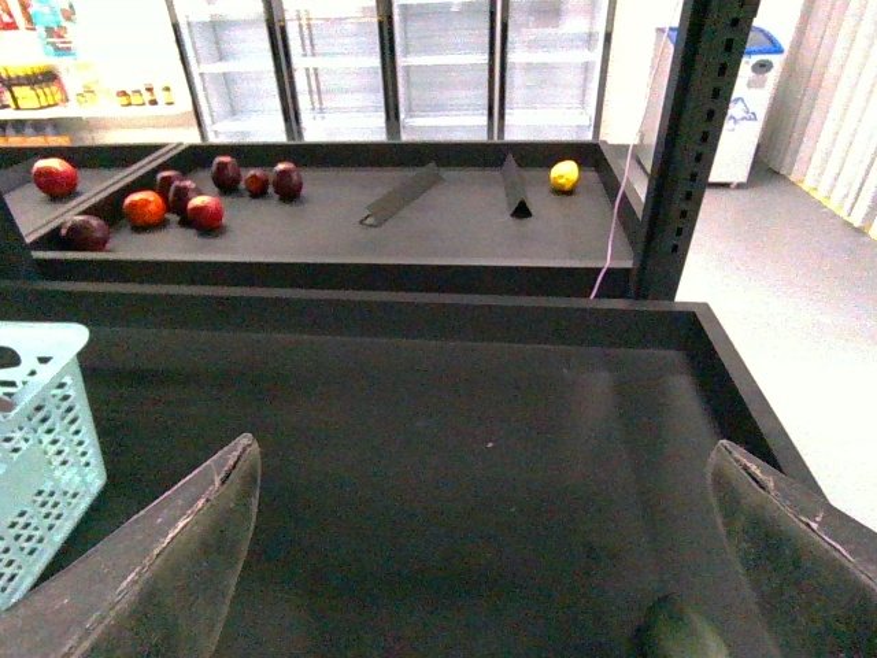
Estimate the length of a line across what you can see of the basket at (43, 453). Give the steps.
Real size: about 22.5 cm
Edges: (53, 324), (53, 557)
Apparent size = 557 - 324 = 233 px
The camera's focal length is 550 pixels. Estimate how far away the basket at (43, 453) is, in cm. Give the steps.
Depth = focal length * real size / apparent size = 550 * 22.5 / 233 = 53.1 cm
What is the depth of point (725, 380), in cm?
66.5
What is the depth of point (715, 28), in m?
0.586
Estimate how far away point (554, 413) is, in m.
0.700
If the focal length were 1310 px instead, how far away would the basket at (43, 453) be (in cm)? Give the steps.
Depth = focal length * real size / apparent size = 1310 * 22.5 / 233 = 126.5 cm
